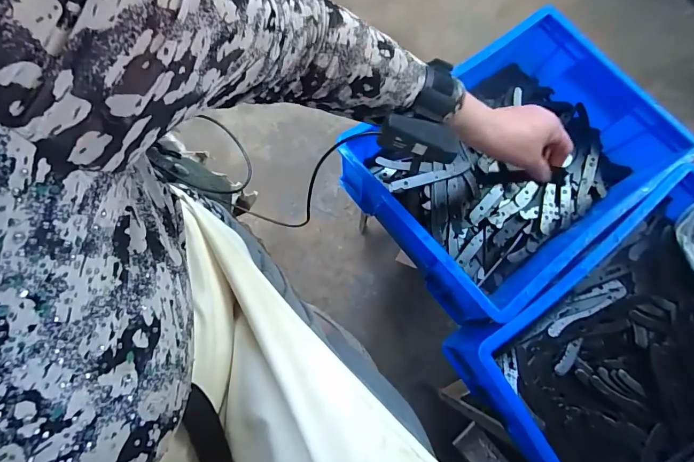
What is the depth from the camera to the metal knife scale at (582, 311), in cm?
49.9
